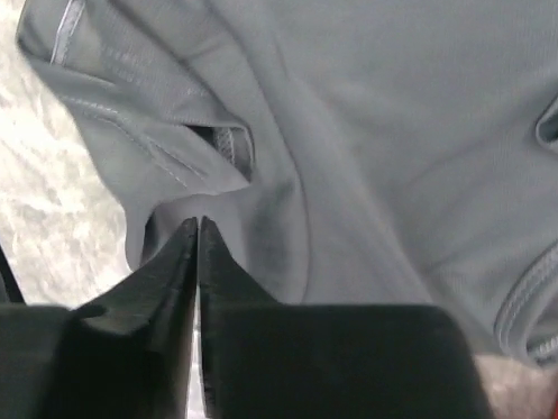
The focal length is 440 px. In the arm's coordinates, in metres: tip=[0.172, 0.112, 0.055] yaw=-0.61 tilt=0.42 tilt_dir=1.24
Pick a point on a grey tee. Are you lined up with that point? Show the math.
Grey tee: pixel (331, 81)
Spot straight below the gripper: (209, 190)
Gap right in the image ≈ 0.044 m
Gap up in the image ≈ 0.040 m
Image right, in the arm's axes = (cos(yaw), sin(yaw)) = (cos(-0.61), sin(-0.61)) = (0.820, -0.573)
Image up, in the arm's axes = (-sin(yaw), cos(yaw)) = (0.573, 0.820)
Move = gap right × image right + gap up × image up = 0.044 × (0.820, -0.573) + 0.040 × (0.573, 0.820) = (0.059, 0.008) m
Target = tip + move = (0.172, 0.112) + (0.059, 0.008) = (0.231, 0.120) m
Length of the move = √(0.059² + 0.008²) = 0.060 m
Lined up (within 0.02 m)? 0.060 ≥ 0.02, so no
